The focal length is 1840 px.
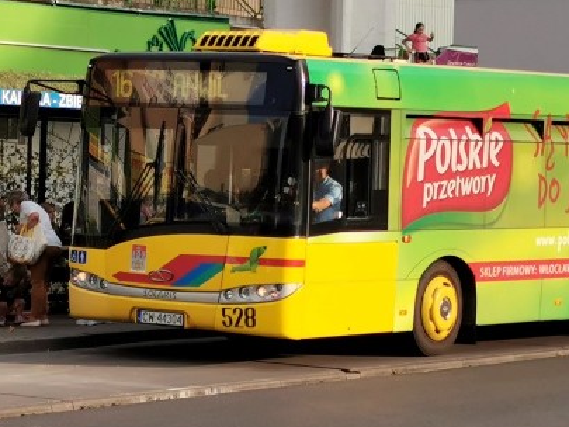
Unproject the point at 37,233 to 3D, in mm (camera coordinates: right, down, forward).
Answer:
(-2746, 227, 20389)

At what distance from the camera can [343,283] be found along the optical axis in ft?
58.6

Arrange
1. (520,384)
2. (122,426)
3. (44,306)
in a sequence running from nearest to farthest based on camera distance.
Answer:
(122,426) → (520,384) → (44,306)

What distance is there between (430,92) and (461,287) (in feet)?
7.08

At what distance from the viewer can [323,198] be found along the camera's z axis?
17.7m

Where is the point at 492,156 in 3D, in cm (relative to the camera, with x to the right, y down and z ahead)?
(223, -61, 1992)

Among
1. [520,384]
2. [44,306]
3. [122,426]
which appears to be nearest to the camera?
[122,426]

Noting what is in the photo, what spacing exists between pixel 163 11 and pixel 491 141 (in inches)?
516

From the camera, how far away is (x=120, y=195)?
18.1m

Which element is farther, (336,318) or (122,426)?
(336,318)

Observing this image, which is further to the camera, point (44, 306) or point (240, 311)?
point (44, 306)

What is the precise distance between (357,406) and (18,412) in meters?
2.78

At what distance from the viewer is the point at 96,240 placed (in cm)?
1829

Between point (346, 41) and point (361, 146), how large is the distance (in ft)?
56.2

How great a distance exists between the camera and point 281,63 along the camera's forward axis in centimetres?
1743

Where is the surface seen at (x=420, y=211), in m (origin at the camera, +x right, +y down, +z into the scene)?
(1.39, -0.02, 18.88)

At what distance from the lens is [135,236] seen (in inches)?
708

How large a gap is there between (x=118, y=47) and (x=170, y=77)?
13097mm

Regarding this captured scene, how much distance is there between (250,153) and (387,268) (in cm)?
195

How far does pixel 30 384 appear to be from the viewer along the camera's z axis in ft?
52.1

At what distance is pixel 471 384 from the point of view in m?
16.9

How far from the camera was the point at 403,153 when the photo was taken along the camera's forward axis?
18.7m

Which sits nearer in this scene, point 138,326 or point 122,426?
point 122,426
